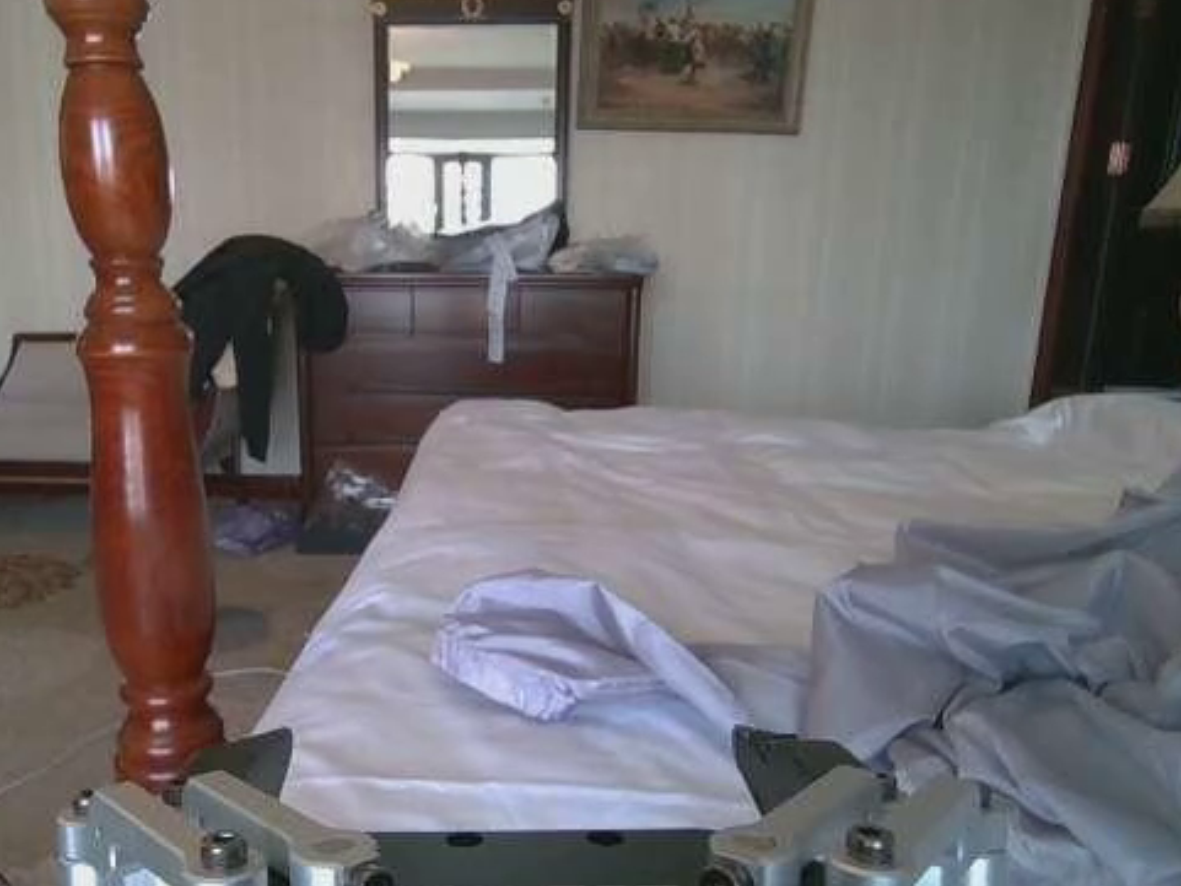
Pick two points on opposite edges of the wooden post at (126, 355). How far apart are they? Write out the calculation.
Real size ~ 8.1 cm
Endpoints: (83, 360), (190, 350)
Size in pixels = sqrt((190 - 83)**2 + (360 - 350)**2) = 107 px
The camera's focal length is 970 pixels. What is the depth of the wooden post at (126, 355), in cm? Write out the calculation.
Depth = focal length * real size / size in pixels = 970 * 8.1 / 107 = 73.4 cm
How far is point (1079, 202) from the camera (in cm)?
345.4
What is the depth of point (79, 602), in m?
2.67
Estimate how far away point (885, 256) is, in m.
3.64
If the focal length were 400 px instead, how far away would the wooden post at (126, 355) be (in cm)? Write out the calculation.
Depth = focal length * real size / size in pixels = 400 * 8.1 / 107 = 30.3 cm
